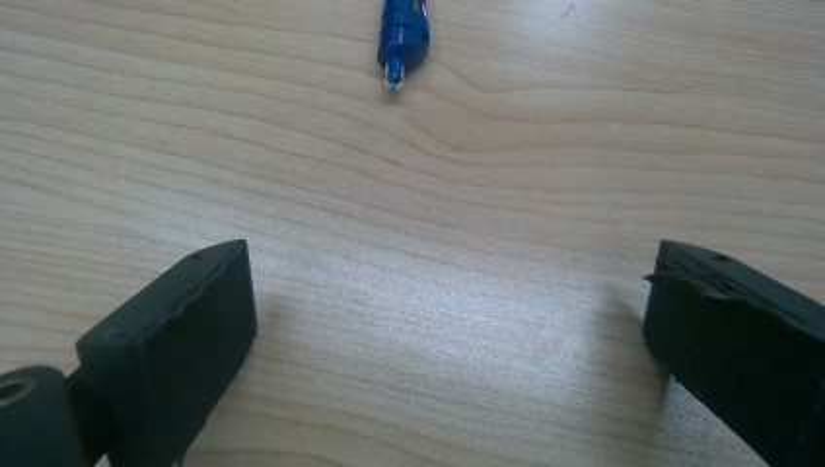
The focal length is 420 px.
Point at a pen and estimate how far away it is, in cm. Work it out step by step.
Pixel: (403, 35)
Opposite edges: (380, 41), (428, 47)
Span in pixels = sqrt((428 - 380)^2 + (47 - 41)^2) = 48 px
Real span: about 1.5 cm
Distance from the camera = focal length * real span / span in pixels = 420 * 1.5 / 48 = 13.1 cm
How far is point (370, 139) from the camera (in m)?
0.125
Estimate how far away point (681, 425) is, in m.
0.091
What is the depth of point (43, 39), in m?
0.144
